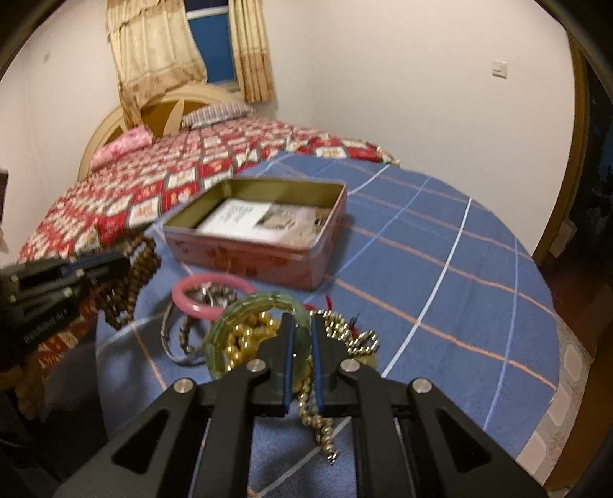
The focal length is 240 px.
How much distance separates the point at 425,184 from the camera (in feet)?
1.234

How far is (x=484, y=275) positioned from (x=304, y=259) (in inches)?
8.00

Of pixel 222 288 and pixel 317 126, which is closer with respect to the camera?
pixel 222 288

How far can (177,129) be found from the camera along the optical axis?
1.766 metres

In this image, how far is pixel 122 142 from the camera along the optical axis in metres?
1.303

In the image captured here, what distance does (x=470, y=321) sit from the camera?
166mm

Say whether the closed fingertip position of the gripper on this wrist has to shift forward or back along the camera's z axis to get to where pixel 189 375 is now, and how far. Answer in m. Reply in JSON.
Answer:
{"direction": "forward", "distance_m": 0.026}

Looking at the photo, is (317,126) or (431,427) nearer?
(431,427)

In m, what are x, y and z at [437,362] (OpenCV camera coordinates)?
(0.107, 0.078, 0.147)

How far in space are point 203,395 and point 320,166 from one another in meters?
0.454

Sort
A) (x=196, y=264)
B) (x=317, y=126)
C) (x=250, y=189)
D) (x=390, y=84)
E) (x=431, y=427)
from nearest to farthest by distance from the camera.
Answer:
(x=431, y=427), (x=196, y=264), (x=250, y=189), (x=390, y=84), (x=317, y=126)

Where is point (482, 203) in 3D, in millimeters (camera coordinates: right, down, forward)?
(1051, -329, 1014)

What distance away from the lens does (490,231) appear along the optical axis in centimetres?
25.6

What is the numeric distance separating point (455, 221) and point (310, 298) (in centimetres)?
24.6

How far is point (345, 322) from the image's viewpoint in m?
0.172

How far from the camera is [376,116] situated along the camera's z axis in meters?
1.468

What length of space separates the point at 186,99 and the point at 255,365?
2.442 m

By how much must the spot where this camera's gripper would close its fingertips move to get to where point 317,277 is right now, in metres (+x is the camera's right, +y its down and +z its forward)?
(0.016, -0.022, 0.089)

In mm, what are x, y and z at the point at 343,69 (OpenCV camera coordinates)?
(376, -1643, 1480)

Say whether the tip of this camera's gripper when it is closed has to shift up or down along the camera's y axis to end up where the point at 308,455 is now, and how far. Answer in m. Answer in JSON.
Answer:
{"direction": "down", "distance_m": 0.081}

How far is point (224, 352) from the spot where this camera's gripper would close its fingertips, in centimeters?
4.6

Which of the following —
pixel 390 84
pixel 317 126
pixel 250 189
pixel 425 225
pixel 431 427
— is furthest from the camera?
pixel 317 126

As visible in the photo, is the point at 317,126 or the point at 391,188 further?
the point at 317,126

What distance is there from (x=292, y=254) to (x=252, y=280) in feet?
0.206

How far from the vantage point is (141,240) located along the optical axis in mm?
176

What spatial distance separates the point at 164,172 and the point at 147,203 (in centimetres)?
19.6

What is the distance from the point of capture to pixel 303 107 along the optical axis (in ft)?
7.245
